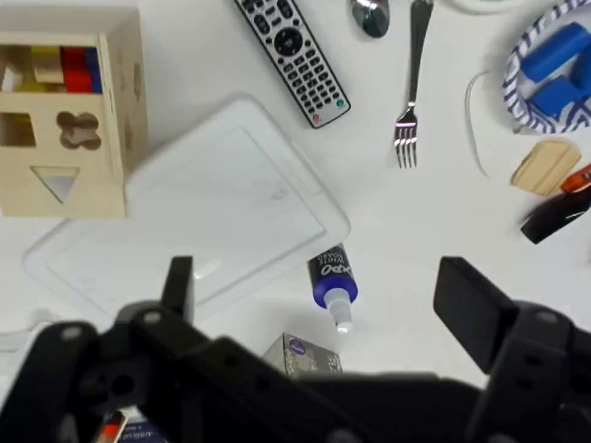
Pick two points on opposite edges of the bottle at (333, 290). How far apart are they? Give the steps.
Actual size ≈ 5.0 cm
Edge pixels: (314, 297), (355, 284)
Apparent size = √((355 − 314)² + (297 − 284)²) = 43 px
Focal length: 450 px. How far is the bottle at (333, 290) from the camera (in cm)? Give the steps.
Depth = focal length × actual size / apparent size = 450 × 5.0 / 43 = 52.3 cm
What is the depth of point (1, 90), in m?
0.430
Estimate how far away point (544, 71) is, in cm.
49.0
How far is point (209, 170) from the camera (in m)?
0.456
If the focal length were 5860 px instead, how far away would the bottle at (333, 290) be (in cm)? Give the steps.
Depth = focal length × actual size / apparent size = 5860 × 5.0 / 43 = 681.4 cm
